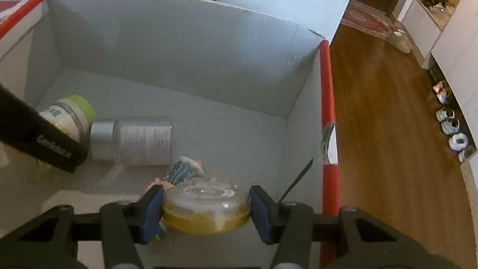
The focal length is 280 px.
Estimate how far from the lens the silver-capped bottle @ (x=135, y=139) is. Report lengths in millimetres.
It's 209 millimetres away.
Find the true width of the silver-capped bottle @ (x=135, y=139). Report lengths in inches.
About 1.5 inches, judging by the image.
